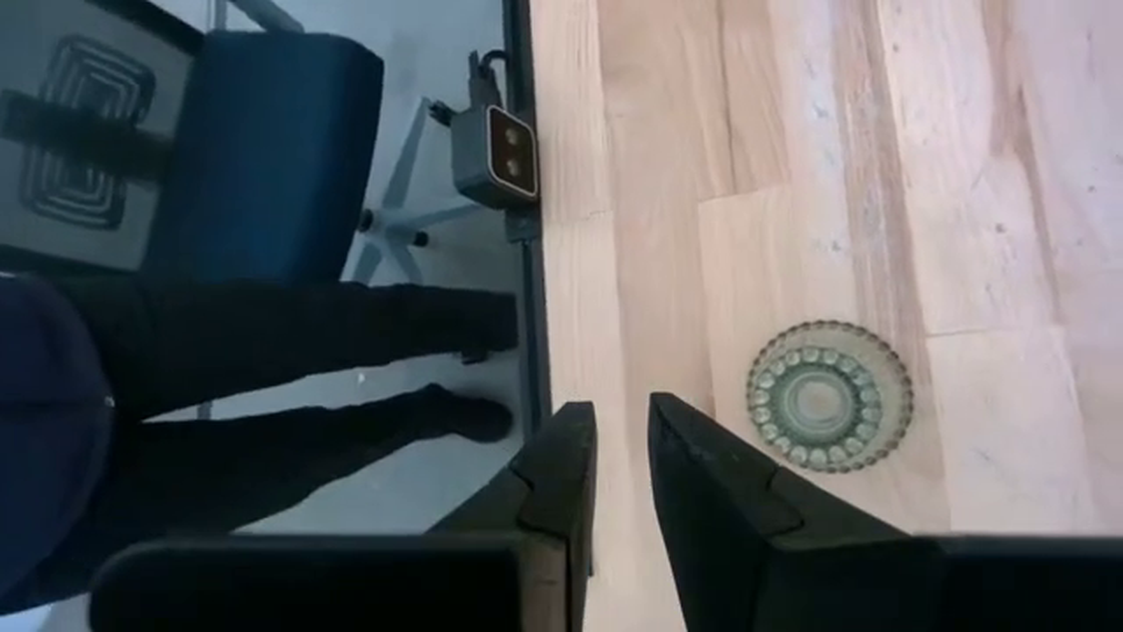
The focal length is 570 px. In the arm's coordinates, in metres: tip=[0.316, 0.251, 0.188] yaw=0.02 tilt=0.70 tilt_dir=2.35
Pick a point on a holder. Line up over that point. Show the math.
Holder: at (827, 395)
Going straight down, the gripper lands at: (744, 406)
Error right in the image ≈ 0.026 m
Error up in the image ≈ 0.003 m
Image right, in the arm's axes = (cos(yaw), sin(yaw)) = (cos(0.02), sin(0.02)) = (1.000, 0.020)
Image up, in the arm's axes = (-sin(yaw), cos(yaw)) = (-0.020, 1.000)
Move = error right × image right + error up × image up = 0.026 × (1.000, 0.020) + 0.003 × (-0.020, 1.000) = (0.026, 0.004) m
Target = tip + move = (0.316, 0.251) + (0.026, 0.004) = (0.342, 0.255) m
Distance to move = √(0.026² + 0.004²) = 0.026 m
Lined up already (within 0.02 m)? 0.026 ≥ 0.02, so no
